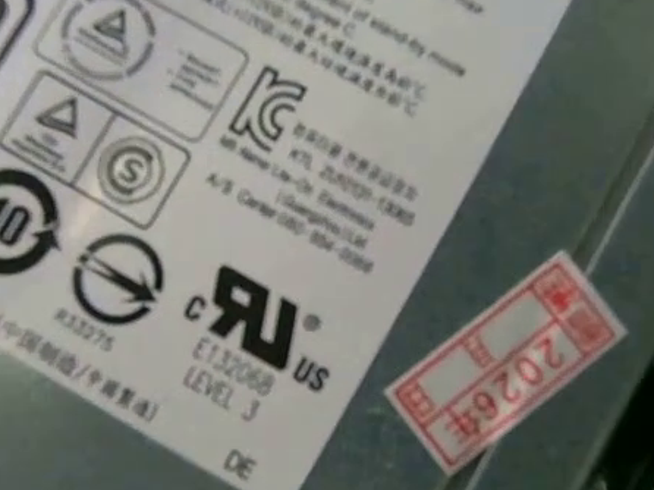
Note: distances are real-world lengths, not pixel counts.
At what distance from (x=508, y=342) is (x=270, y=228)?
0.057 ft

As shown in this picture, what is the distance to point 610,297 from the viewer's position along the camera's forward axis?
0.126 ft

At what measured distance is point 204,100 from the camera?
39 millimetres

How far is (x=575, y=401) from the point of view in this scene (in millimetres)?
38

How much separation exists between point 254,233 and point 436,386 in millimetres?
15

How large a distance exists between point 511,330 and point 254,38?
26 millimetres

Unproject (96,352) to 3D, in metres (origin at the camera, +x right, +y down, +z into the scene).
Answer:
(-0.015, 0.007, 0.037)

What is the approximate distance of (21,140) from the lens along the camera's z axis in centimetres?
3.8

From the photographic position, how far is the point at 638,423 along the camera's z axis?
0.625 feet

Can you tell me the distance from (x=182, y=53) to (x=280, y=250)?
1.5cm

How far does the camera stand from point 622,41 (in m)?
0.040

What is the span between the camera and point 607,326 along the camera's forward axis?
3.8cm

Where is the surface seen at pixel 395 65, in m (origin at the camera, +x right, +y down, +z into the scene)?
(0.005, -0.012, 0.040)

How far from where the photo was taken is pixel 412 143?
3.9 cm

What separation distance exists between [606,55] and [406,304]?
0.022m

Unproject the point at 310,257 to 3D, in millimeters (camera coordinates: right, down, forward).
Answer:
(-1, 1, 38)

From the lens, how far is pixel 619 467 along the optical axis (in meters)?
0.189
